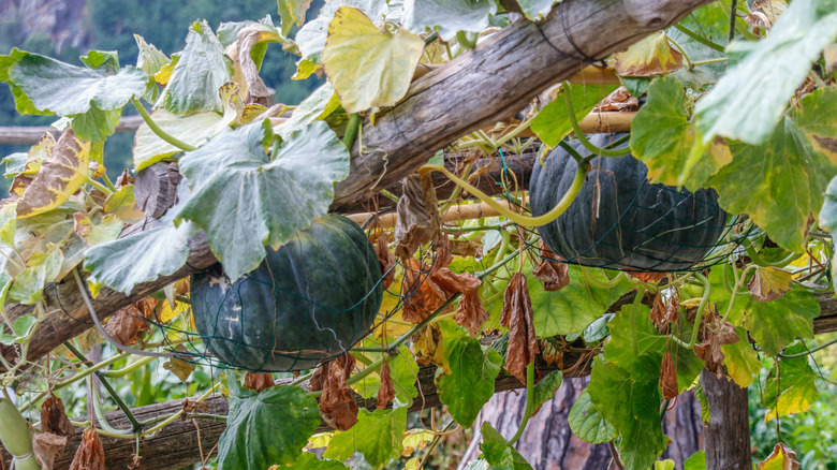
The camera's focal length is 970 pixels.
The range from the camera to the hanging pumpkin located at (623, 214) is 1.38 m.
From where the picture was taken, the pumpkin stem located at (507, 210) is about 1.22 m away.
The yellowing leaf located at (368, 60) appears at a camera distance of 1.15 m.
